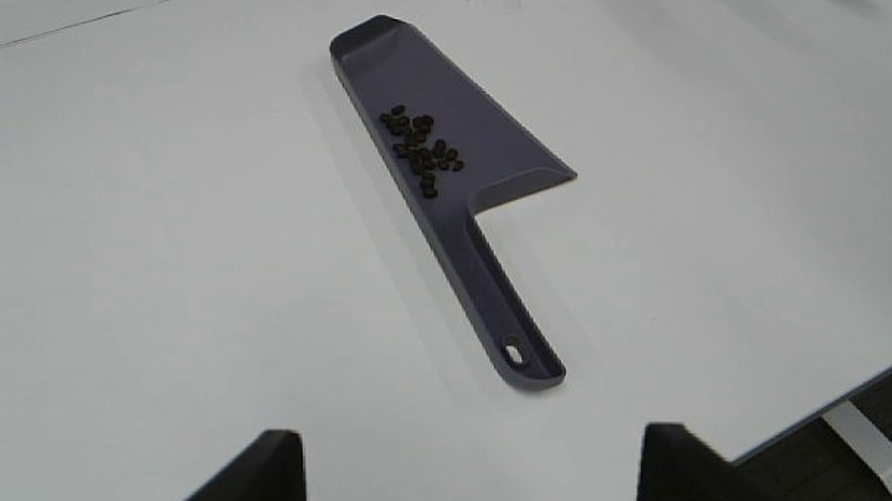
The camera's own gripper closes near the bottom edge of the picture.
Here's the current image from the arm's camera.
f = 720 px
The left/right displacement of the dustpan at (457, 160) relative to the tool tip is 0.001 meters left.
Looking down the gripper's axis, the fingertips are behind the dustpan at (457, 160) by 0.323 meters.
